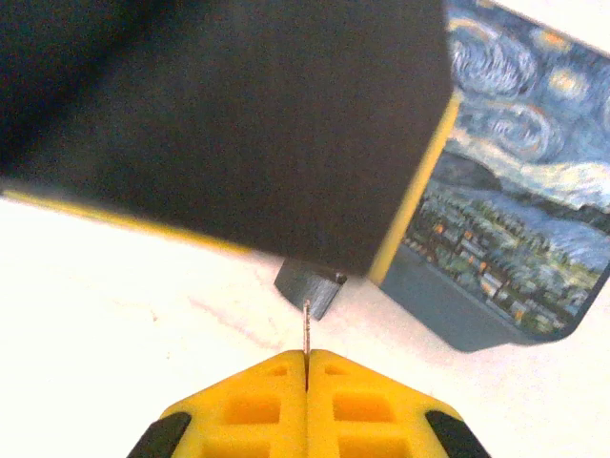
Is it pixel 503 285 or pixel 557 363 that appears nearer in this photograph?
pixel 503 285

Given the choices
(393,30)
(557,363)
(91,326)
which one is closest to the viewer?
(393,30)

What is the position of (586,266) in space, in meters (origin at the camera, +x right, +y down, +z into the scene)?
(0.097, 0.012, 0.126)

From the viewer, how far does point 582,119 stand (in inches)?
5.82

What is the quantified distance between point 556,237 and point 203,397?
128 mm

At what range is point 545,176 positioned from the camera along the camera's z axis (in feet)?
0.459

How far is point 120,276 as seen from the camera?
21.5 cm

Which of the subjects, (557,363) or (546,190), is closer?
(546,190)

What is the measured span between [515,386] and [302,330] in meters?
0.107

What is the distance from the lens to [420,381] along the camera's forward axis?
184mm

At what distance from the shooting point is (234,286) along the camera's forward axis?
208mm

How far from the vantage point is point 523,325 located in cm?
12.1

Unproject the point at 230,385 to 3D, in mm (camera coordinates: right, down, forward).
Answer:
(-14, 30, 73)

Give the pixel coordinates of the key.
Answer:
(306, 329)

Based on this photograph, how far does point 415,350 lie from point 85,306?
7.13 inches

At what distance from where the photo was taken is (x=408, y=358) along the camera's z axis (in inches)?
7.41

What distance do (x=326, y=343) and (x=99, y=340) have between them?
12.2 centimetres

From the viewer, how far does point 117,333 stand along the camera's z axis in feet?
0.663
